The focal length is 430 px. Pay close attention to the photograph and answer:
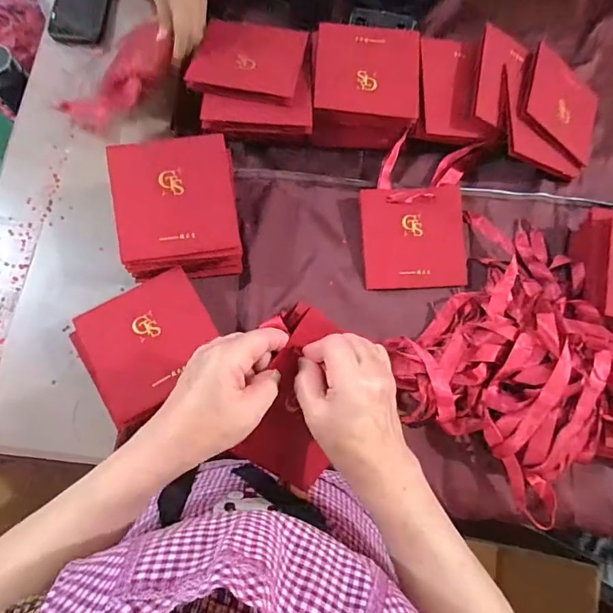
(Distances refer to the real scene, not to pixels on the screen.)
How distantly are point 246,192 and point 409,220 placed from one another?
233 mm

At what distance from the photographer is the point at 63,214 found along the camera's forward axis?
1.935 ft

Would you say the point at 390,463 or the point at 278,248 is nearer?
the point at 390,463

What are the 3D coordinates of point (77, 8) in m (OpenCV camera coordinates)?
(-0.354, -0.460, 0.659)

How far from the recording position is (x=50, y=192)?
59.5cm

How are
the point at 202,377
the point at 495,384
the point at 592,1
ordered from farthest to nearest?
the point at 592,1
the point at 495,384
the point at 202,377

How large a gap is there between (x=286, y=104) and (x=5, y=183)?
0.414m

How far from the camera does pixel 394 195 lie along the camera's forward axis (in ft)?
1.958

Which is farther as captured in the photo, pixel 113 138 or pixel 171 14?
pixel 113 138

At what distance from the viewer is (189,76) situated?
0.533 m

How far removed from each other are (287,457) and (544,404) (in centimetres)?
29.8

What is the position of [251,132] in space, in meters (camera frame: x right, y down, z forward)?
(-0.070, -0.223, 0.545)

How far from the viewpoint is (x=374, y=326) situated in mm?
578

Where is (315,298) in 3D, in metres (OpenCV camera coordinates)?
(0.013, -0.011, 0.584)

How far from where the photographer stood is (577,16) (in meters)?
0.721

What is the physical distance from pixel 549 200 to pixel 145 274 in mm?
586

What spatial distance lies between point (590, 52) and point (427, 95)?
33.8 centimetres

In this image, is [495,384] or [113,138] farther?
[113,138]

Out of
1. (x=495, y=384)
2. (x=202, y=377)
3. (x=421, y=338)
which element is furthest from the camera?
(x=421, y=338)

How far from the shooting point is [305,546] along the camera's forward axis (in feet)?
0.886

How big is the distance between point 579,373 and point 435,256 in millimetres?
221

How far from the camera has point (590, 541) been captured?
3.013 feet

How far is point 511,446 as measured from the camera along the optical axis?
1.621 feet
